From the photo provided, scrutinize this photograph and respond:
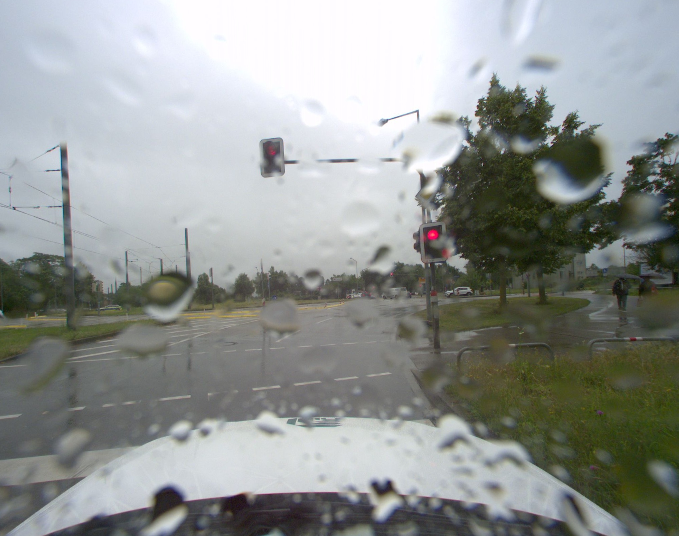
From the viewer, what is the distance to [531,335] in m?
9.72

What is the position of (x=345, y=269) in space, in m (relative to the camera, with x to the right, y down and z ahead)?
(0.55, 0.34, 45.82)

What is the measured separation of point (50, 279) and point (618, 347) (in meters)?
90.4

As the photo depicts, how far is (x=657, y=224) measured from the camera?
125 feet

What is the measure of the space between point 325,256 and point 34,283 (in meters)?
69.0

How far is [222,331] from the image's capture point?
12838 millimetres

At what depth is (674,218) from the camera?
39260 millimetres

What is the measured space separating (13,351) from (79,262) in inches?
3080

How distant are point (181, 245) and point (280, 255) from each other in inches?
413

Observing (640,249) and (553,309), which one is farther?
(640,249)

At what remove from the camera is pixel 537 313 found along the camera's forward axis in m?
16.9

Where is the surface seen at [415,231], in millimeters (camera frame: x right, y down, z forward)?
(1937, -912, 9048)

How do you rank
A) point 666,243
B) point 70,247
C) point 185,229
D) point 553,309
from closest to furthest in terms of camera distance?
point 70,247 → point 553,309 → point 185,229 → point 666,243

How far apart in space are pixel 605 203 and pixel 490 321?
14.4 metres

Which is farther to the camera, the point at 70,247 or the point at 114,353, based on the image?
the point at 70,247

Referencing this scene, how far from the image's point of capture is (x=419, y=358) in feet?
24.2

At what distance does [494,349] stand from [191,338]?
372 inches

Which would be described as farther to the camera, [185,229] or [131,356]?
[185,229]

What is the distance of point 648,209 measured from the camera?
39.2 meters

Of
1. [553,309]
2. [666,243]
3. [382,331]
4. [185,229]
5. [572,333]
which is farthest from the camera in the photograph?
[666,243]

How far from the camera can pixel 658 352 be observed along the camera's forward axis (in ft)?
18.3

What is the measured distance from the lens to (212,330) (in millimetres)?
13176

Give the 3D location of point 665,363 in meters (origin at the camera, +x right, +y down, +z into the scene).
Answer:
(4.60, 1.36, 5.06)
